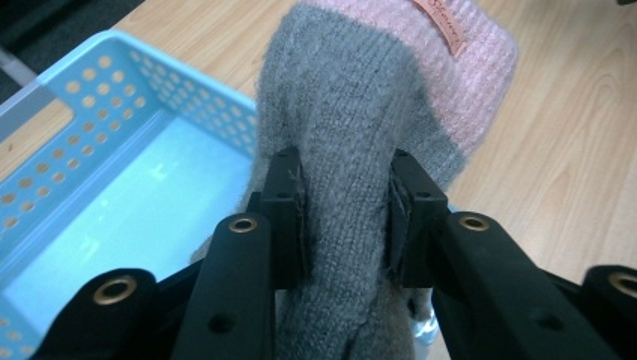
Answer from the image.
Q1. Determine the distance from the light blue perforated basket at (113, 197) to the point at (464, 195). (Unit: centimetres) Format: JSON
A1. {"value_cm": 29}

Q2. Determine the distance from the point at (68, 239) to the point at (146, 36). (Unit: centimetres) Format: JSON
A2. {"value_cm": 23}

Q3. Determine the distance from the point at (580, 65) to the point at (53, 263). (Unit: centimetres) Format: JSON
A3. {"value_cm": 49}

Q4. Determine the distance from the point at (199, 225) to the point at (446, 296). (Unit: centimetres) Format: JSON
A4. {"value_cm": 23}

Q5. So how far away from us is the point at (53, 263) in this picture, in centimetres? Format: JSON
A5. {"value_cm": 25}

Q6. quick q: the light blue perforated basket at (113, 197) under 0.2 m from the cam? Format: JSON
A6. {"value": false}

